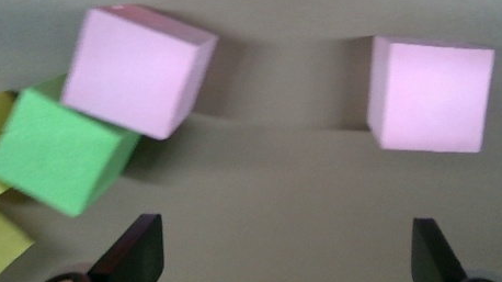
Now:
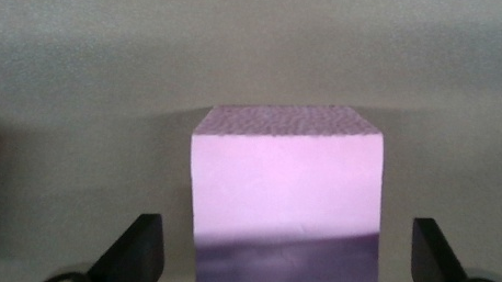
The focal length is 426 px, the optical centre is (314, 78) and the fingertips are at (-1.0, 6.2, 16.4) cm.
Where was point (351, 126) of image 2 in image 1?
[474, 46]
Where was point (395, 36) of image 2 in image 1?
out of view
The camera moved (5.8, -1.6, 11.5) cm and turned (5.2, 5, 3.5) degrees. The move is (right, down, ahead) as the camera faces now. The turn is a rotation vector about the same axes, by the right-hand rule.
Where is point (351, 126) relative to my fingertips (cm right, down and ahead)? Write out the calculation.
Same point in image 1: (474, 46)
Lens distortion: small
Without the rotation = (474, 46) rotated by (-5.2, -5, -3.5) degrees = (431, 77)
Disparity in x = 431 - 351 = 80 px
Pixels from centre = 431 - 314 = 117 px
Depth = (focal length * move right - pixels from centre * move ahead) / disparity = (426 * 5.8 - 117 * 11.5) / 80 = (2470.8 - 1345.5) / 80 = 1125.3 / 80 = 14.1 cm
Right of the camera = (x - centre x) * depth / focal length = (351 - 314) * 14.1 / 426 = 1.2 cm
Down from the camera = (y - centre y) * depth / focal length = (126 - 78) * 14.1 / 426 = 1.6 cm
From the fingertips = (right, down, depth) - fingertips = (1.2, 1.6, 14.1) - (-1.0, 6.2, 16.4) = (2.2, -4.6, -2.3) cm
Is that point where the fingertips would close? no
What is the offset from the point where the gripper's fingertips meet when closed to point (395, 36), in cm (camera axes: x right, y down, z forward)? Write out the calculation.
Same point in image 1: out of view, so can't triangulate
Estimated depth ~ 19.0 cm
Right of the camera = (x - centre x) * depth / focal length = (395 - 314) * 19.0 / 426 = 3.6 cm
Down from the camera = (y - centre y) * depth / focal length = (36 - 78) * 19.0 / 426 = -1.9 cm
From the fingertips = (right, down, depth) - fingertips = (3.6, -1.9, 19.0) - (-1.0, 6.2, 16.4) = (4.6, -8.1, 2.6) cm
Is that point where the fingertips would close? no
